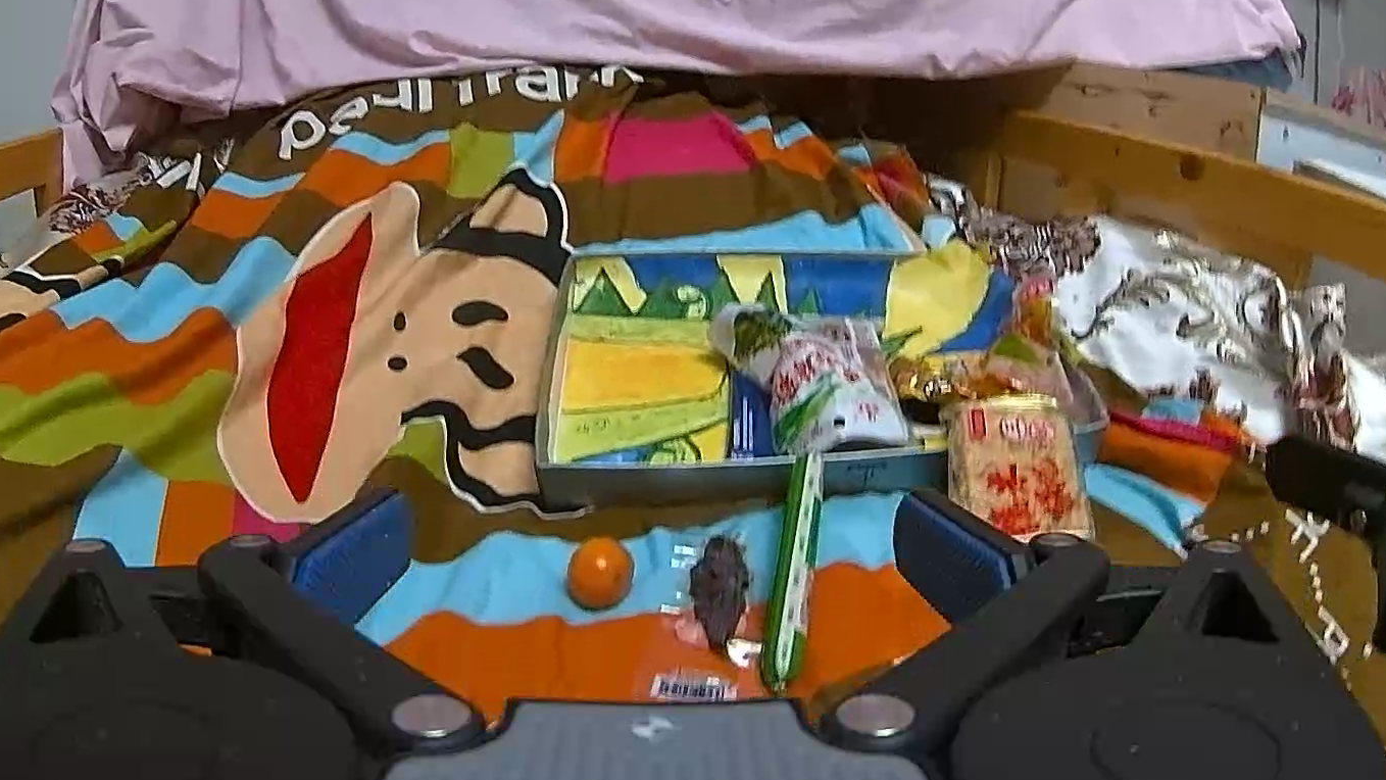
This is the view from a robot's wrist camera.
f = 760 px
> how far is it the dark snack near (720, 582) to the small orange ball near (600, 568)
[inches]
2.2 in.
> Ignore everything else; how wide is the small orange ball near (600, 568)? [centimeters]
3.1 cm.
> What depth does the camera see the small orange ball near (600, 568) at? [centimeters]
33.2 cm.
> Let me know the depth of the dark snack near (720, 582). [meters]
0.337 m.
